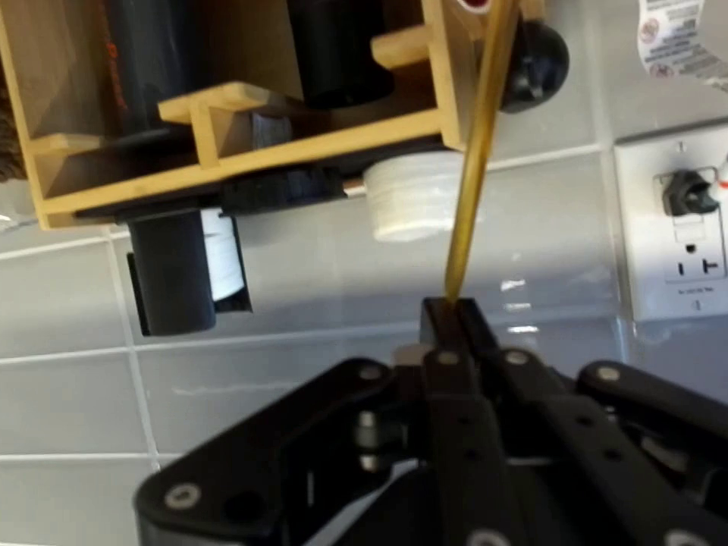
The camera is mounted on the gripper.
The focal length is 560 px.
Behind the point at (709, 422), at a greater camera distance, sits the amber straw at pixel (479, 152), by 4.1 cm.
Of the point at (360, 375) and the point at (206, 64), nearest the camera position is the point at (360, 375).
Of the two, the point at (32, 324) and the outlet at pixel (690, 228), the farther is the point at (32, 324).
